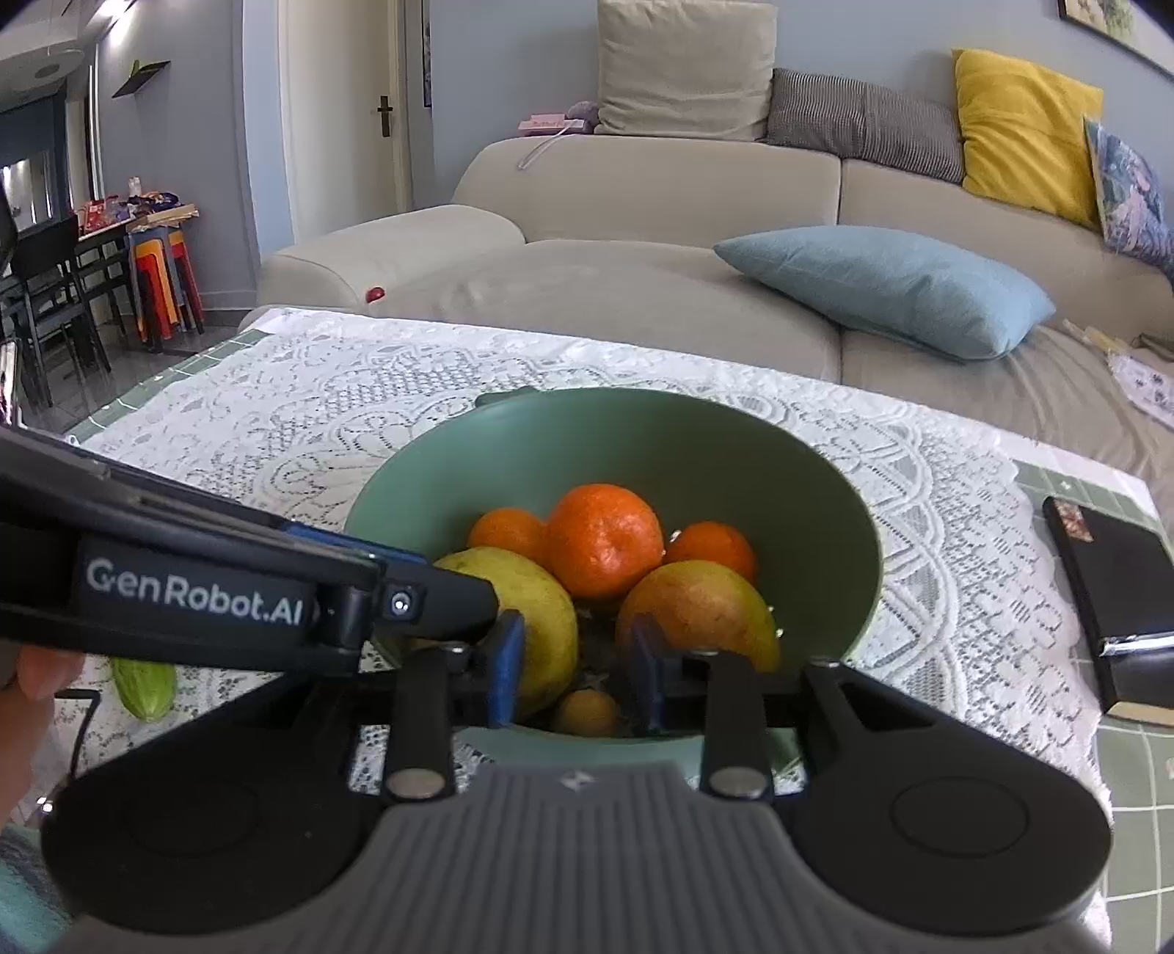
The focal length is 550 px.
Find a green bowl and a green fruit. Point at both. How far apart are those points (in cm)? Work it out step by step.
Green bowl: pixel (695, 459), depth ≈ 26.9 cm
Green fruit: pixel (523, 588), depth ≈ 19.2 cm
Offset in the image plane ≈ 9.2 cm
Depth offset = 26.9 - 19.2 = 7.7 cm
Straight-line distance = sqrt(offset in the image plane^2 + depth offset^2) = sqrt(9.2^2 + 7.7^2) = 12.0 cm
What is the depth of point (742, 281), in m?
0.768
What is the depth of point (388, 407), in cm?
45.7
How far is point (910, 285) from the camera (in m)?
0.546
